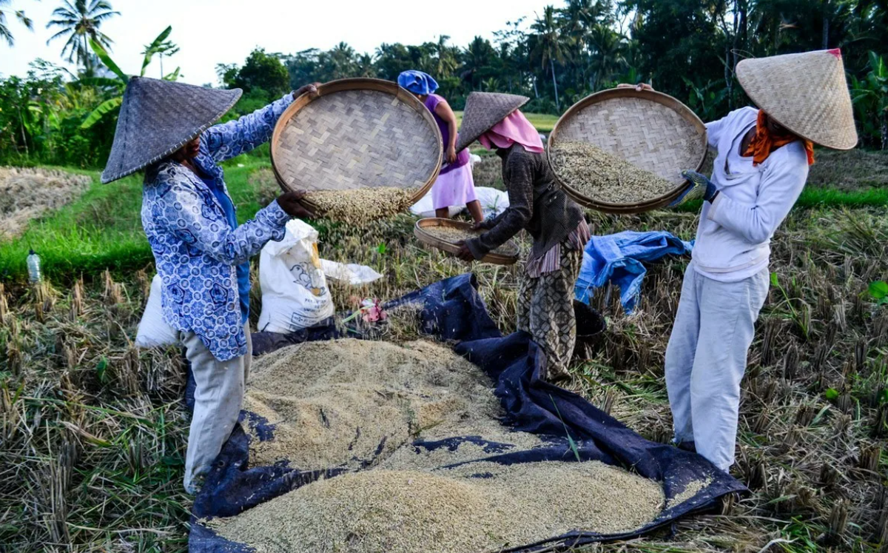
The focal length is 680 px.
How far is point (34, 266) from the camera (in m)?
4.45
